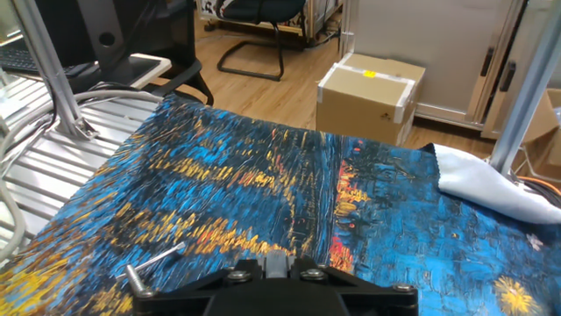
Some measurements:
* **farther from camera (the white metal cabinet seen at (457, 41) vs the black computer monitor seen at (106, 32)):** The white metal cabinet
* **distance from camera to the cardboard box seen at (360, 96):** 1801 mm
